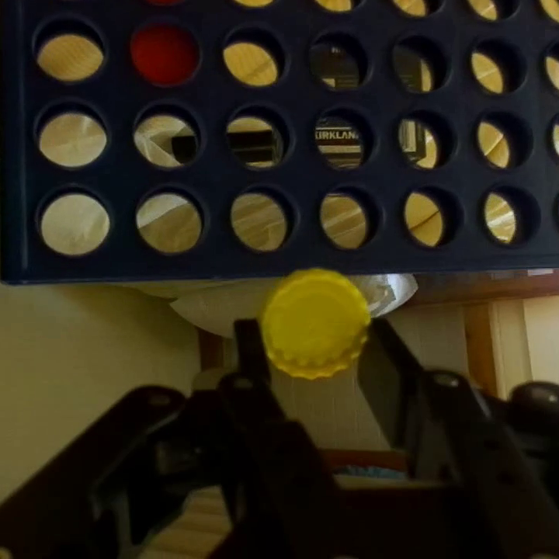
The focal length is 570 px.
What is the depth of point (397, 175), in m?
0.220
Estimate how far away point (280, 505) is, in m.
0.082
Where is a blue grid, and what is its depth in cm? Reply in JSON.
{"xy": [302, 140], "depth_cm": 21.6}
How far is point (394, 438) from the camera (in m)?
0.142
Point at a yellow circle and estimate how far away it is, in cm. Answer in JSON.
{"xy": [316, 324], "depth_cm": 16.5}
